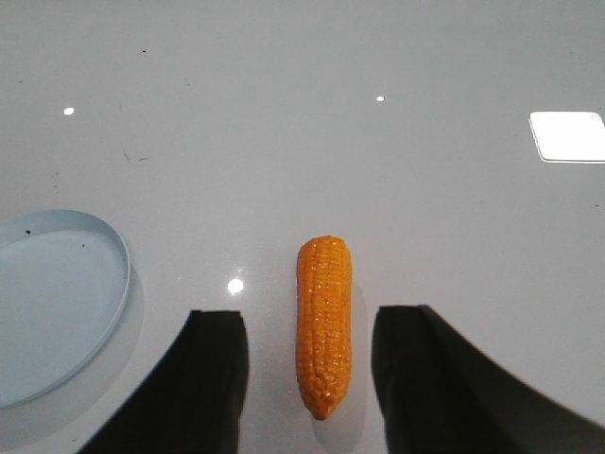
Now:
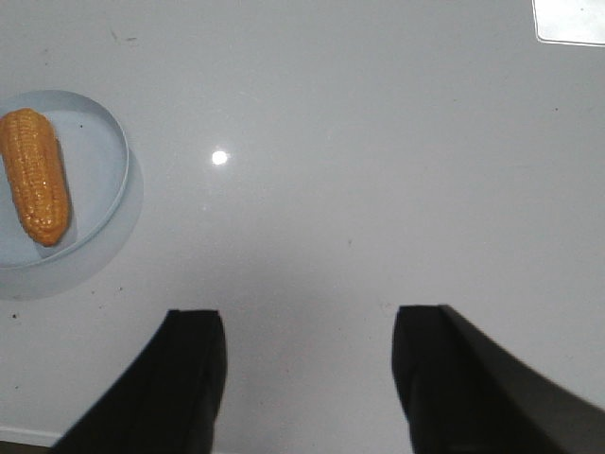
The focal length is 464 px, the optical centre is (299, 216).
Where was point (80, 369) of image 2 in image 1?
out of view
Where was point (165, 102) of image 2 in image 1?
[172, 220]
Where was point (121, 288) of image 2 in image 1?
hidden
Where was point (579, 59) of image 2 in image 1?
[588, 174]
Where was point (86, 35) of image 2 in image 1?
[99, 160]
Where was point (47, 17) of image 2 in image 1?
[63, 144]
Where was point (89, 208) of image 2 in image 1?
[80, 332]
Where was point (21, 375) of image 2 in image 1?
out of view
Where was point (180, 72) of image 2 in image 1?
[189, 191]
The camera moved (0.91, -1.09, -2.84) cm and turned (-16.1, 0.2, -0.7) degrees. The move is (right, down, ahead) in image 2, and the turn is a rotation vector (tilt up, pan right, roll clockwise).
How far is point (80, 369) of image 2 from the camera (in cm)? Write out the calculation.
Same point in image 1: out of view, so can't triangulate
Estimated depth ≈ 37.3 cm
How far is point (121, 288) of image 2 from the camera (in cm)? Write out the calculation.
Same point in image 1: hidden, so can't triangulate
Estimated depth ≈ 39.8 cm
